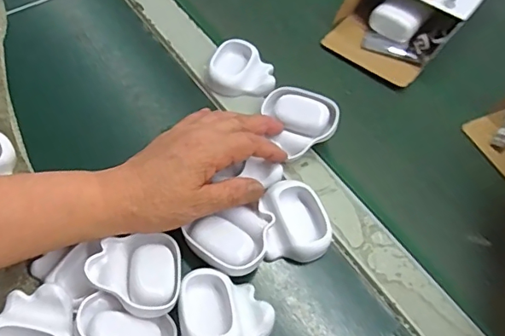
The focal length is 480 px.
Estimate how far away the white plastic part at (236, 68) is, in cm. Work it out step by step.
Edge pixels: (206, 71), (273, 71)
Real size ~ 6.4 cm
Size in pixels = 273 - 206 = 67 px
Depth = focal length * real size / size in pixels = 480 * 6.4 / 67 = 45.9 cm
